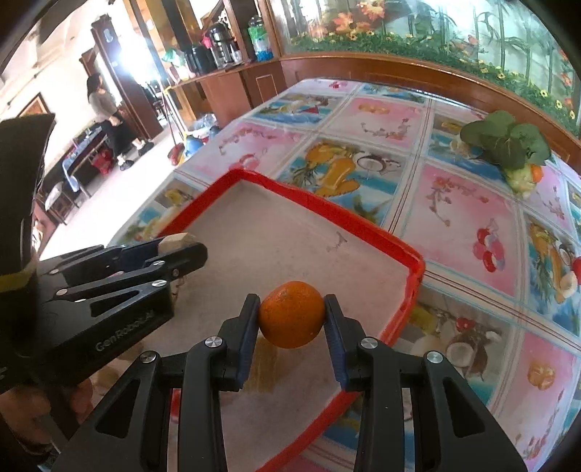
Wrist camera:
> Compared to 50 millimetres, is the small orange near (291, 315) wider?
no
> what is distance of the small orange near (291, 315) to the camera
94 millimetres
